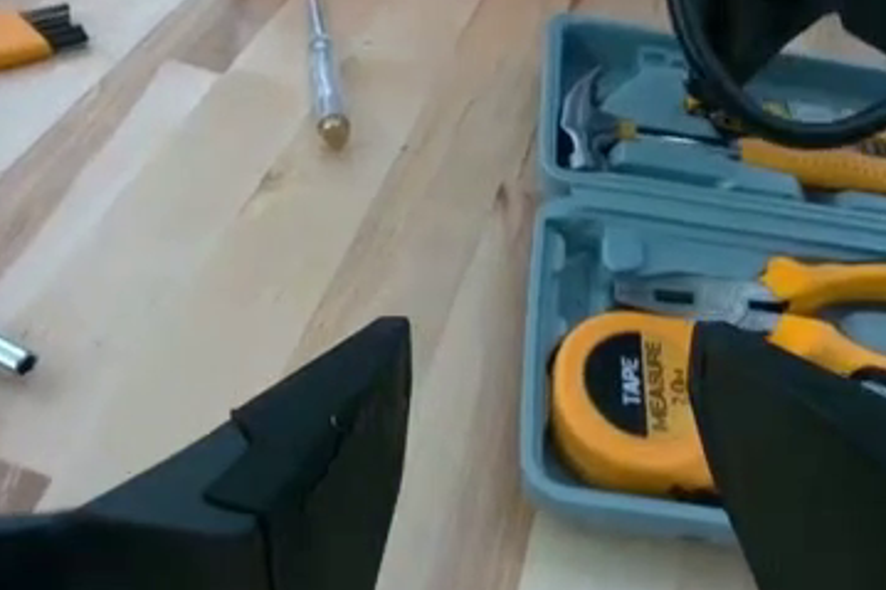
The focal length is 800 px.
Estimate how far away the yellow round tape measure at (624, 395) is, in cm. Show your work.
Physical size ≈ 5.8 cm
Opposite edges: (614, 311), (636, 493)
Apparent size = sqrt((636 - 614)^2 + (493 - 311)^2) = 183 px
Depth = focal length * physical size / apparent size = 800 * 5.8 / 183 = 25.4 cm
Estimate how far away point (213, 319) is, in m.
0.28
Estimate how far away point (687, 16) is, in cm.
25.0
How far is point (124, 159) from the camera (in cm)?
32.6
